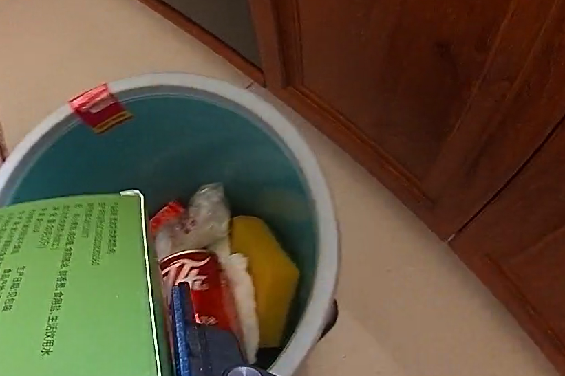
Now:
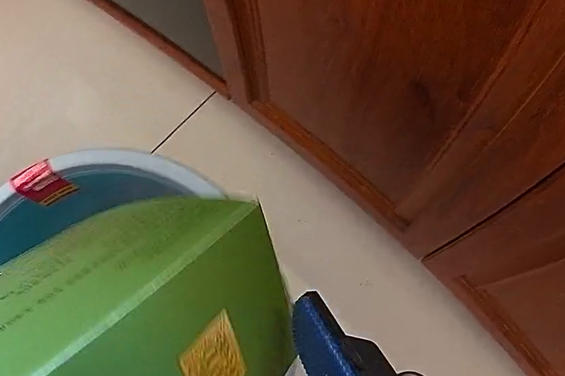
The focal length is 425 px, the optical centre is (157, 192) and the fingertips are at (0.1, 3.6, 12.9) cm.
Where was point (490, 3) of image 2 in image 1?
out of view
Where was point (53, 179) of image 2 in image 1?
[110, 102]
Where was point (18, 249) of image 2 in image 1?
[66, 179]
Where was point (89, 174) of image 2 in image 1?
[146, 99]
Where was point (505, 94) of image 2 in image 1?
[516, 40]
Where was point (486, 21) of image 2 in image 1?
out of view
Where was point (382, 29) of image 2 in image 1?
out of view
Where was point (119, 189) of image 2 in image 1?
[172, 119]
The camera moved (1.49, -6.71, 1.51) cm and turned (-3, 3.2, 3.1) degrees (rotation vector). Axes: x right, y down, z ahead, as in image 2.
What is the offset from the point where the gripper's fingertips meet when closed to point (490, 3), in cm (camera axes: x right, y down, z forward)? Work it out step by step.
Match in image 1: out of view, so can't triangulate
Estimated depth ~ 15.6 cm
Right of the camera ~ 17.6 cm
Down from the camera ~ -10.0 cm
From the fingertips = (right, down, depth) - fingertips = (17.6, -10.0, 15.6) - (0.1, 3.6, 12.9) = (17.5, -13.6, 2.7) cm
Between the fingers? no
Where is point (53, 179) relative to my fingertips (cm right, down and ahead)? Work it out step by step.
Match in image 1: (110, 102)
Lens distortion: small
Without the rotation = (110, 102) rotated by (3, -3.2, -3.1) degrees = (80, 81)
Parallax in y = 81 - 179 = -98 px
Pixels from centre = 81 - 192 = -111 px
Depth = (focal length * move down - pixels from centre * move ahead) / parallax = (425 * (-6.71) - (-111) * 1.51) / (-98) = (-2851.75 - (-167.61)) / (-98) = -2684.14 / (-98) = 27.4 cm
Right of the camera = (x - centre x) * depth / focal length = (53 - 157) * 27.4 / 425 = -6.7 cm
Down from the camera = (y - centre y) * depth / focal length = (179 - 192) * 27.4 / 425 = -0.8 cm
From the fingertips = (right, down, depth) - fingertips = (-6.7, -0.8, 27.4) - (0.1, 3.6, 12.9) = (-6.8, -4.4, 14.5) cm
Between the fingers? no
